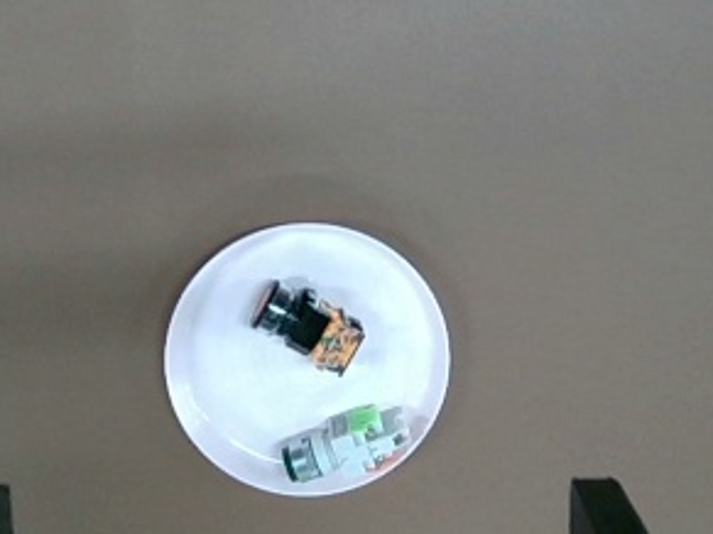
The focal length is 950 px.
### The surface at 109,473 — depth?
approximately 0.659 meters

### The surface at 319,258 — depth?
approximately 0.622 meters

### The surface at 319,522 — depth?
approximately 0.675 meters

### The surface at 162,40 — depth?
approximately 0.588 meters

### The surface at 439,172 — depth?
approximately 0.617 meters

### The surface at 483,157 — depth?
approximately 0.616 meters

